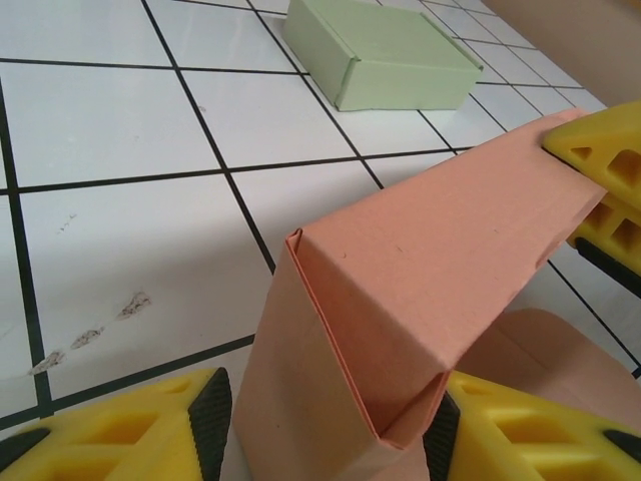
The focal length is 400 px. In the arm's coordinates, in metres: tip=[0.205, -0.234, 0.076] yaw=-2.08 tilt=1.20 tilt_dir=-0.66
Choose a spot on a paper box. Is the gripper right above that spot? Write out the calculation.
Paper box: at (386, 290)
Going straight down, the gripper lands at: (324, 387)
Gap right in the image ≈ -0.002 m
Gap up in the image ≈ 0.005 m
Image right, in the arm's axes = (cos(yaw), sin(yaw)) = (cos(-2.08), sin(-2.08)) = (-0.487, -0.873)
Image up, in the arm's axes = (-sin(yaw), cos(yaw)) = (0.873, -0.487)
Move = gap right × image right + gap up × image up = -0.002 × (-0.487, -0.873) + 0.005 × (0.873, -0.487) = (0.005, -0.001) m
Target = tip + move = (0.205, -0.234) + (0.005, -0.001) = (0.210, -0.235) m
Distance to move = √(0.005² + (-0.001)²) = 0.005 m
Lined up (within 0.02 m)? 0.005 < 0.02, so yes
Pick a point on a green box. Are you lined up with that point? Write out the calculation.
Green box: at (371, 55)
Going straight down, the gripper lands at: (324, 387)
Gap right in the image ≈ 0.048 m
Gap up in the image ≈ 0.259 m
Image right, in the arm's axes = (cos(yaw), sin(yaw)) = (cos(-2.08), sin(-2.08)) = (-0.487, -0.873)
Image up, in the arm's axes = (-sin(yaw), cos(yaw)) = (0.873, -0.487)
Move = gap right × image right + gap up × image up = 0.048 × (-0.487, -0.873) + 0.259 × (0.873, -0.487) = (0.203, -0.168) m
Target = tip + move = (0.205, -0.234) + (0.203, -0.168) = (0.408, -0.402) m
Distance to move = √(0.203² + (-0.168)²) = 0.264 m
Lined up (within 0.02 m)? 0.264 ≥ 0.02, so no
